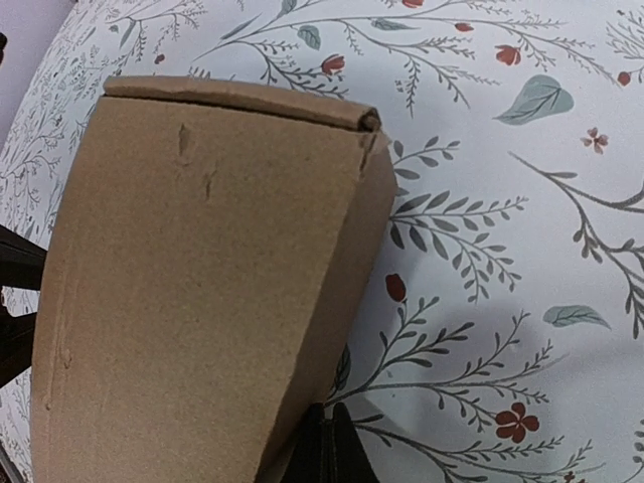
Q: I need to know if the spot at pixel (461, 280) is closer than 20 centimetres to the camera.
A: Yes
Q: Estimate depth: the spot at pixel (166, 416).
A: 7.4 centimetres
Q: is the camera less than 4 centimetres away from the spot at pixel (192, 469)
A: No
Q: Work out how far the spot at pixel (540, 161) is from the camera's viewpoint.
A: 10.2 centimetres
Q: closest to cam between the spot at pixel (46, 199) and the spot at pixel (87, 452)?
A: The spot at pixel (87, 452)
Q: Say the depth of the spot at pixel (345, 41).
A: 14.3 centimetres
Q: Any idea how far the spot at pixel (540, 161) is from the spot at pixel (87, 452)?
A: 18.4 centimetres
